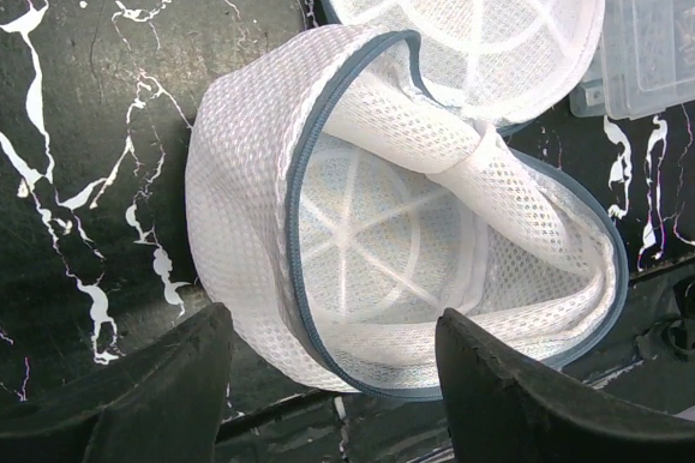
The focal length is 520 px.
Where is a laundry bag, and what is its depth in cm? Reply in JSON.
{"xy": [376, 220], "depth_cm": 28.4}
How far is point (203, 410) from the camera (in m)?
0.12
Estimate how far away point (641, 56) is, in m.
0.30
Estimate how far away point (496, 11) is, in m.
0.25
